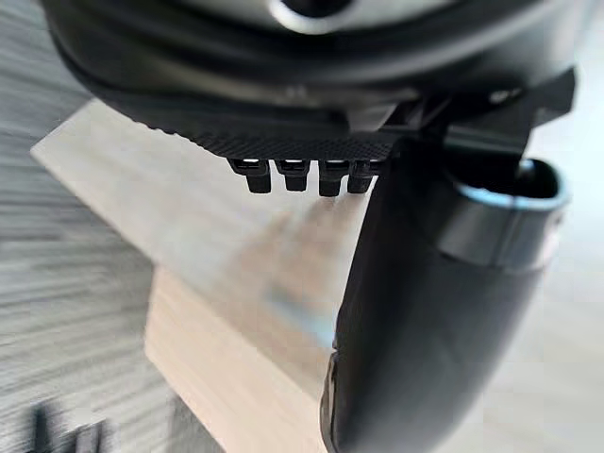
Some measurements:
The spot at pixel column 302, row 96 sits 2 inches from the camera.
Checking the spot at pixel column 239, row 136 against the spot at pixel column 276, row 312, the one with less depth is the spot at pixel column 239, row 136.
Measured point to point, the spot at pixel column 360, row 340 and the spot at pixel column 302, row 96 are 2 inches apart.
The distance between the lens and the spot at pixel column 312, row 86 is 2 inches.
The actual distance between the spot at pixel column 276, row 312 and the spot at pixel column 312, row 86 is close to 7 inches.
